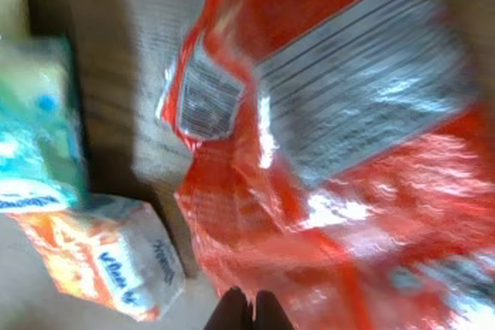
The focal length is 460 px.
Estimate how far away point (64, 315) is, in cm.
32.4
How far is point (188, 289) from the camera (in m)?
0.227
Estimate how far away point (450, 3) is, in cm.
11.2
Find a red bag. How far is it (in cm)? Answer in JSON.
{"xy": [344, 196], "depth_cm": 10.9}
